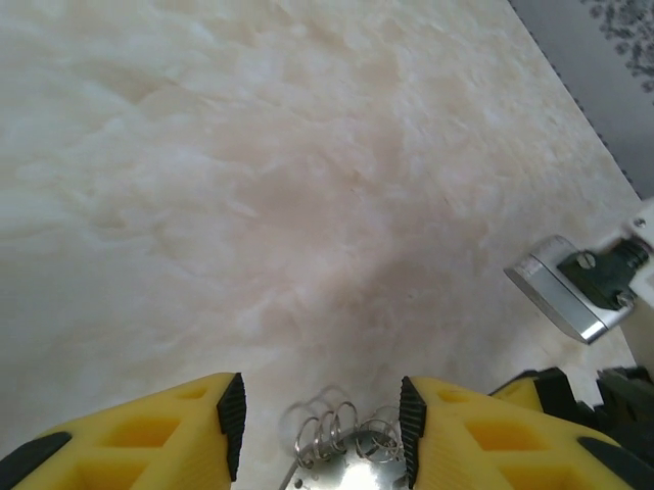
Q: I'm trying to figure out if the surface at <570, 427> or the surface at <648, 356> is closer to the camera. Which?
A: The surface at <570, 427>, it seems.
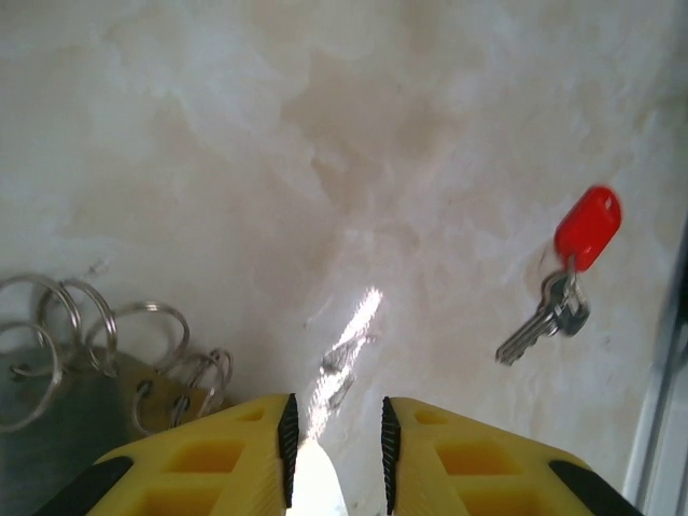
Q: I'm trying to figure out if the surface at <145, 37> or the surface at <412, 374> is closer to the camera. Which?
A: The surface at <145, 37>, it seems.
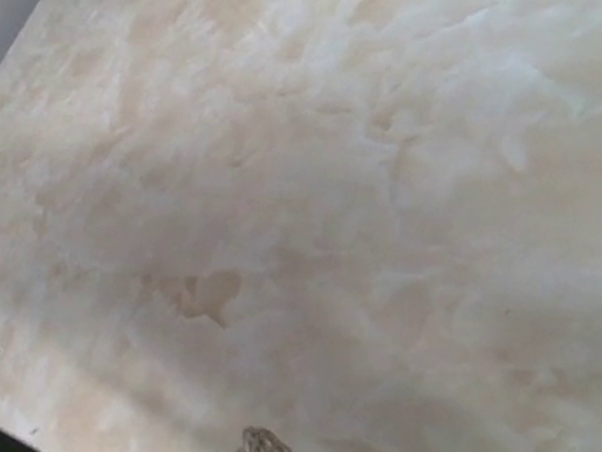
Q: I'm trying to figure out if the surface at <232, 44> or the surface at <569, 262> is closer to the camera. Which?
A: The surface at <569, 262>, it seems.
